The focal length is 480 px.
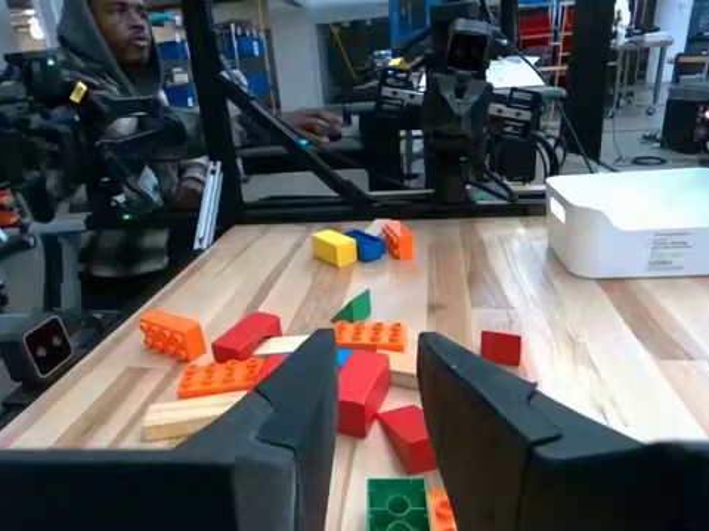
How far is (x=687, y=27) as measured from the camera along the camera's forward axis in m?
4.27

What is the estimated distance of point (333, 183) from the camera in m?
0.75

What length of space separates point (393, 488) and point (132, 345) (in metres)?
0.31

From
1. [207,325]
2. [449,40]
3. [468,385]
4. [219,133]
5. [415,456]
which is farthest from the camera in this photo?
[219,133]

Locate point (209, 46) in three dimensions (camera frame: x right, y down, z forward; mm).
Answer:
(-214, -322, 695)

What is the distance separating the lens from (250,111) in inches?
28.86

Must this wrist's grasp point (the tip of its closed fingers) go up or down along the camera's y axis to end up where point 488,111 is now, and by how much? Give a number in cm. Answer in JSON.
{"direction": "up", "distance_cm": 20.5}

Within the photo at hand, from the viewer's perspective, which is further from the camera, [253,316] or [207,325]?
[207,325]

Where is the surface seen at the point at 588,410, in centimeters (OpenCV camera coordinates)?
(16.2, 10.1, 33.6)

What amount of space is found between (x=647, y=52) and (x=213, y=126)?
511.3 centimetres

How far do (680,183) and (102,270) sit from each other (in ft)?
2.98

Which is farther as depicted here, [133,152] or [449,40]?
[133,152]

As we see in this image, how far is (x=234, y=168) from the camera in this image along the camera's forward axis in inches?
30.35

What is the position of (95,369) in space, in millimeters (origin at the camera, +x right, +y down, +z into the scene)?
(-235, 94, 422)

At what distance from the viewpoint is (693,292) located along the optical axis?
0.48 m

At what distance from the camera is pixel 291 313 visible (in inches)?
19.48

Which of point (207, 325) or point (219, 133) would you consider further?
point (219, 133)

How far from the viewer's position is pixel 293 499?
61 mm

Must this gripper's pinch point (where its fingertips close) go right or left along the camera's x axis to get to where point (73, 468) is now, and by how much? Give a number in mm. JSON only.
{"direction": "left", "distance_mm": 27}

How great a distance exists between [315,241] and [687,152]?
4.60 meters

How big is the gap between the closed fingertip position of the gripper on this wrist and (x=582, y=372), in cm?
32.0

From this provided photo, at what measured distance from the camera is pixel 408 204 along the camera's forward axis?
0.76 metres

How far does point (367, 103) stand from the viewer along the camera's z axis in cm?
109.1

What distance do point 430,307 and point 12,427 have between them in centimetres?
37.4

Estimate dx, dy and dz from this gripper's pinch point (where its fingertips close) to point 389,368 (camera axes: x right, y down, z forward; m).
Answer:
(0.019, 0.058, 0.253)

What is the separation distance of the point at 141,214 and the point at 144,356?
1.583 ft

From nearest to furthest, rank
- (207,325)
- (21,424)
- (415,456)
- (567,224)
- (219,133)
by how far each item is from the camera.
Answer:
(415,456) < (21,424) < (207,325) < (567,224) < (219,133)
